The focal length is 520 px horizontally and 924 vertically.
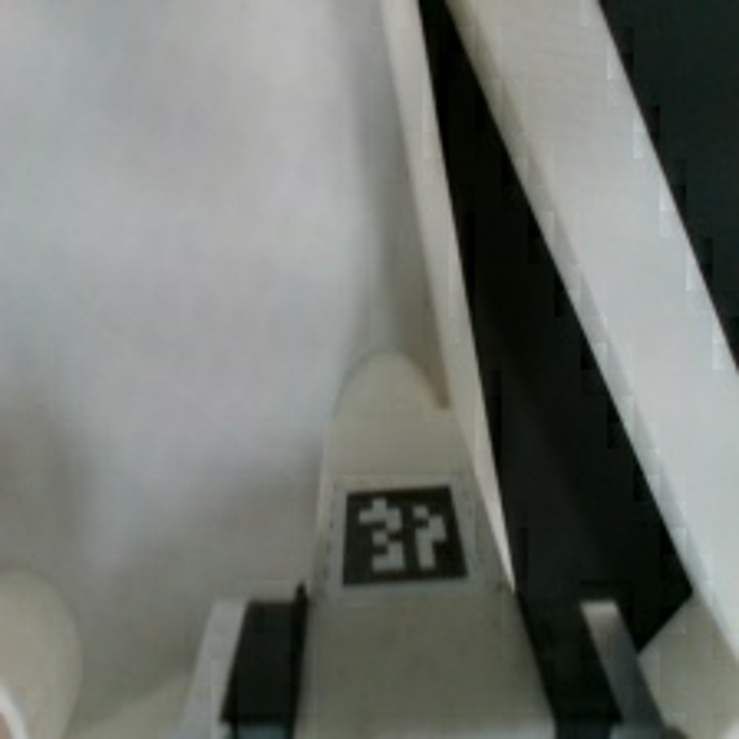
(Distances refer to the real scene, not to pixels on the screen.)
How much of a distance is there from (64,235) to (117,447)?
0.04 meters

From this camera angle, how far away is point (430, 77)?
135 mm

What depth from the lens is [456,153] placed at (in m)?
0.14

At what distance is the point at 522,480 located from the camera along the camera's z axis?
157 mm

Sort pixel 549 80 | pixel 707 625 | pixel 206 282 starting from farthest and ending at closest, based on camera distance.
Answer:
pixel 707 625 → pixel 206 282 → pixel 549 80

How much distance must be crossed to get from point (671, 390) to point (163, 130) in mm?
134

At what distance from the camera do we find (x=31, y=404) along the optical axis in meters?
0.14

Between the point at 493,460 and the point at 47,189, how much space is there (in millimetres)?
133

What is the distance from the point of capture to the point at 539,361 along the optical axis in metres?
0.15

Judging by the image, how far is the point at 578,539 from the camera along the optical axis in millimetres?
160

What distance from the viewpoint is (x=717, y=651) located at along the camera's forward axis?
0.485 ft

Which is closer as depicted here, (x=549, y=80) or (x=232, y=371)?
(x=549, y=80)

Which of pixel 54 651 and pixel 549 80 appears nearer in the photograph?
pixel 549 80

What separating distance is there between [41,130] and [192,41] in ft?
0.15

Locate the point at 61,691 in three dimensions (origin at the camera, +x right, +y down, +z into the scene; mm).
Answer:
(-88, 52, 147)

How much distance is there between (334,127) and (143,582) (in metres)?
0.09

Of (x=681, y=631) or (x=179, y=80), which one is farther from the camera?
(x=681, y=631)

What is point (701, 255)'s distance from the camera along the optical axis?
0.476ft

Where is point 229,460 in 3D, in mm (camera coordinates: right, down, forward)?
(-39, 14, 138)

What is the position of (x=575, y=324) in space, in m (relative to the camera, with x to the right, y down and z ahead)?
(0.057, -0.006, 0.148)

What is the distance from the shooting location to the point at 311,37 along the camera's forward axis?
0.446 ft

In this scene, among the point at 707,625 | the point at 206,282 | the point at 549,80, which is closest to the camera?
the point at 549,80

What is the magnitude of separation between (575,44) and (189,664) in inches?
5.29
